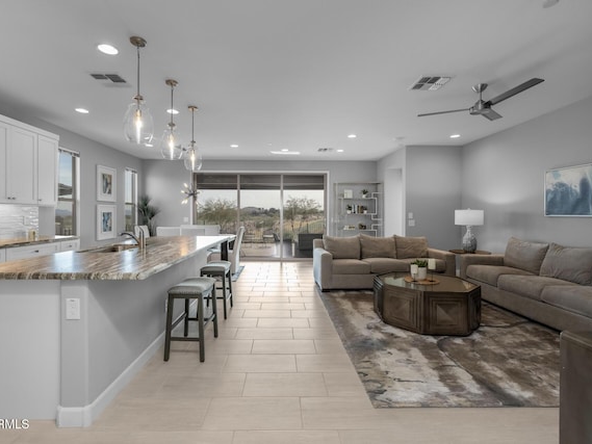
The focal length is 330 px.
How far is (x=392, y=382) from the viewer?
97.4 inches

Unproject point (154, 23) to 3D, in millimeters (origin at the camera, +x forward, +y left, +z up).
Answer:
(2421, 1048, 1470)

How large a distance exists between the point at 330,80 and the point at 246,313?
2.88 m

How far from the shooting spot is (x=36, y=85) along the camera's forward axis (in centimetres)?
359

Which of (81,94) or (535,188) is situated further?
(535,188)

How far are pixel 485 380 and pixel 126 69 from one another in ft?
13.5

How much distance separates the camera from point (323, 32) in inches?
102

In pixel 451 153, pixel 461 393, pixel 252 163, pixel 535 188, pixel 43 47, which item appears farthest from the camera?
pixel 252 163

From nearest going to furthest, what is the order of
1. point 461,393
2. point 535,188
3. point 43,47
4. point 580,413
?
point 580,413 < point 461,393 < point 43,47 < point 535,188

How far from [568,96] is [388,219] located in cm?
453

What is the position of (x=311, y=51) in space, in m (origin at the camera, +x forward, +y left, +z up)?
(2.89, -0.13, 1.49)

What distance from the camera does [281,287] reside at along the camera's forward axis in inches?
219

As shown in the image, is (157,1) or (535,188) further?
(535,188)

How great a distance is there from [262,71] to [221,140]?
10.8ft

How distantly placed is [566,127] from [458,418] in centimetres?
434

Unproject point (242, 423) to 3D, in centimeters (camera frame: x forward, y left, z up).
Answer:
(198, 32, -121)

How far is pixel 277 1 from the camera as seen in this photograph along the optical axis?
7.21 feet

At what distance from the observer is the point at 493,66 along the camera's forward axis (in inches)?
125

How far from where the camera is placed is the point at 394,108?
4.46 metres

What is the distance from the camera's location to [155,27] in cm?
248

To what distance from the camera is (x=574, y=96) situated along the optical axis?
408 cm

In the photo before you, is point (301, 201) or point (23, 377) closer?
point (23, 377)

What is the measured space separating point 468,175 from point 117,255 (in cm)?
650
